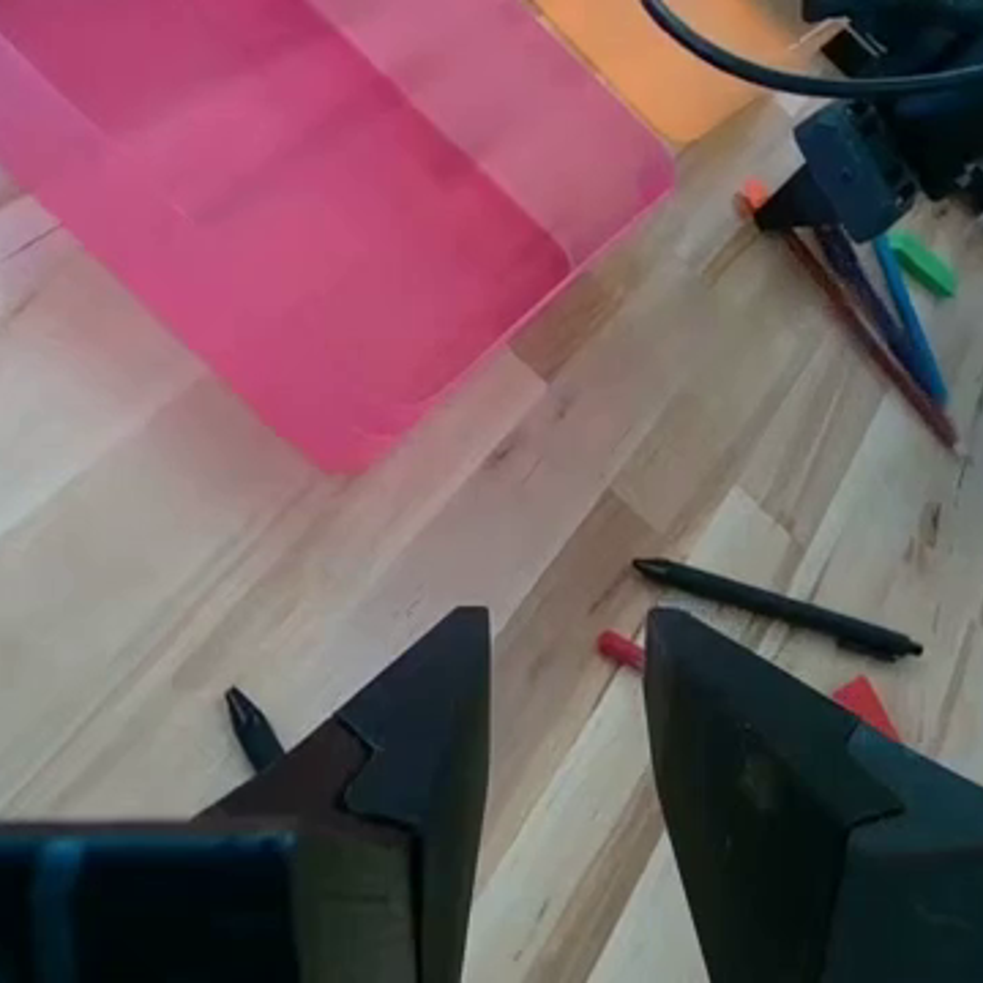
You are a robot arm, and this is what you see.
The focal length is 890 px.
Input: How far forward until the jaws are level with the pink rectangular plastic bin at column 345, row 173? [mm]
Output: approx. 288 millimetres
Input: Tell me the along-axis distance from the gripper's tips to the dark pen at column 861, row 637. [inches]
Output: approx. 9.2 inches
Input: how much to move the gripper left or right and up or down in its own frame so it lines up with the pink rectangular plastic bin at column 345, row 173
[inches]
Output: left 2.9 inches / up 2.3 inches
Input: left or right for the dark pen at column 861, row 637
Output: right
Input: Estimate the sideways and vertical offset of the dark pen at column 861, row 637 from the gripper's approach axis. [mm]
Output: right 141 millimetres / down 126 millimetres
